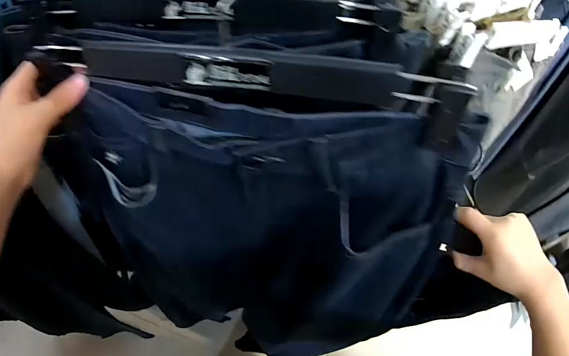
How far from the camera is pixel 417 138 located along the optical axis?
0.856ft

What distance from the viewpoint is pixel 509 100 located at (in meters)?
0.55

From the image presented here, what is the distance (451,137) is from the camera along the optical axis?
0.25m

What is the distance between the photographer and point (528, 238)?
31.5 cm

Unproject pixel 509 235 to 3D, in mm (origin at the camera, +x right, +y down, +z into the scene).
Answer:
(220, 64, 316)

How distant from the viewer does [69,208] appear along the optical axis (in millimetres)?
569

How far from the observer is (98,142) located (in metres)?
0.33

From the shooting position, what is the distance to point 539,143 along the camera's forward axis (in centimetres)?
125.2

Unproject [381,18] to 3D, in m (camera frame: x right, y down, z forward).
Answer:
(0.081, -0.124, 0.273)

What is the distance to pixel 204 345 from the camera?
4.051 feet

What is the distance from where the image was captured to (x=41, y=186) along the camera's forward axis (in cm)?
48.1
